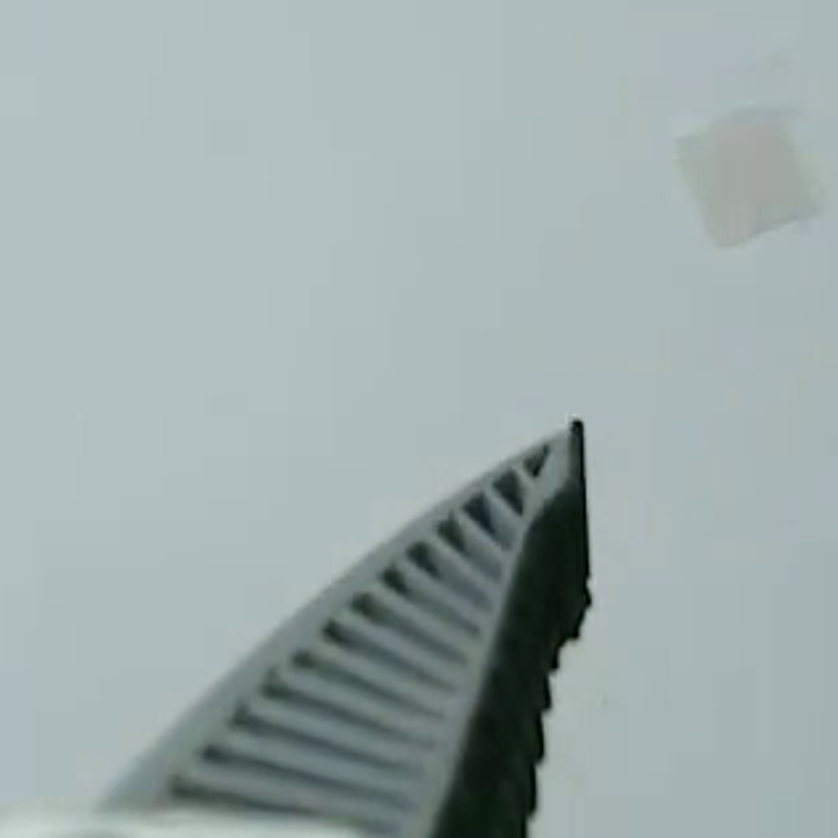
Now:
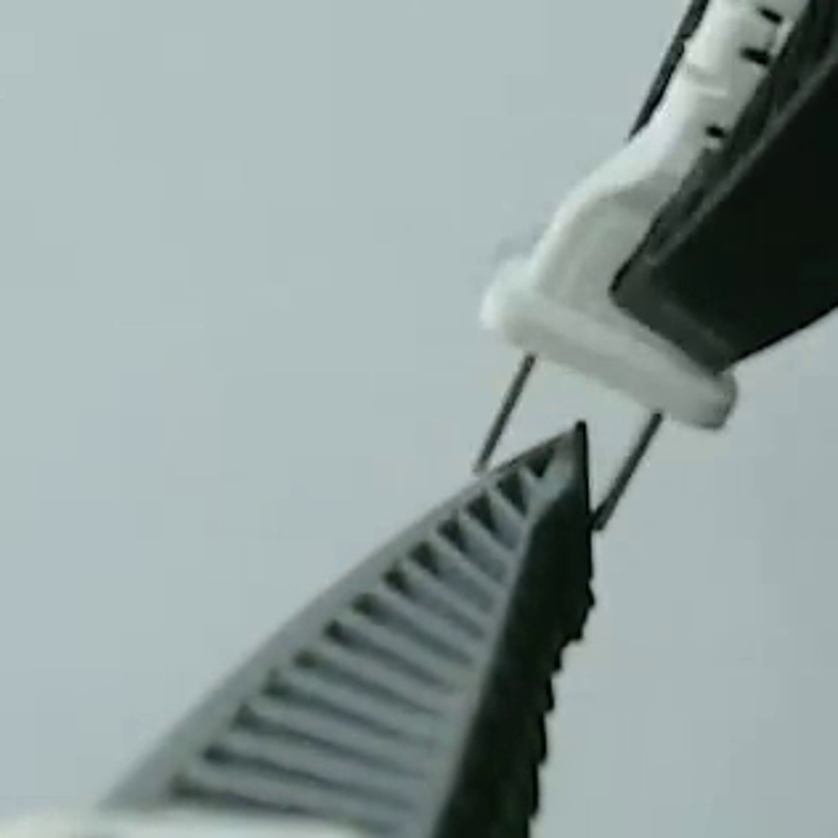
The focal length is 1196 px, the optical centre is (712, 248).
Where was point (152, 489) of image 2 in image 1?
[325, 356]
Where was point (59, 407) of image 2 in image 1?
[242, 268]
